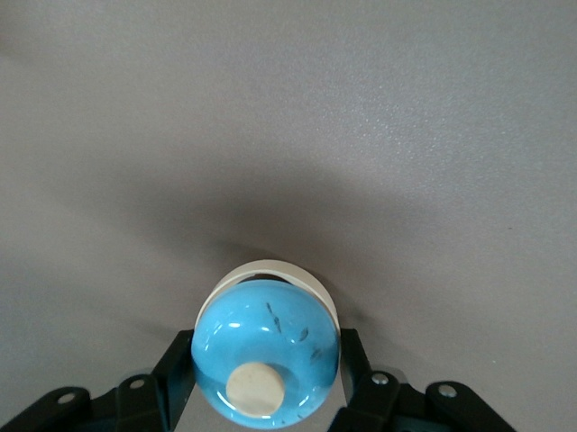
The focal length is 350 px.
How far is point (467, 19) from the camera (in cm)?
13.7
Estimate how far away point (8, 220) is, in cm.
17.5
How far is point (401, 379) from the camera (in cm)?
16.3
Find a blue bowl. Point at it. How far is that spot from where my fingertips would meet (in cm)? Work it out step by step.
Where the fingertips would meet: at (267, 344), depth ~ 16.4 cm
Blue bowl: at (267, 323), depth ~ 11.8 cm
Forward = object depth - fingertip depth = 11.8 - 16.4 = -4.6 cm
Right of the fingertips ~ 0.3 cm
Down from the fingertips ~ -2.4 cm
Total distance = sqrt(forward**2 + right**2 + down**2) = sqrt((-4.6)**2 + 0.3**2 + (-2.4)**2) = 5.2 cm
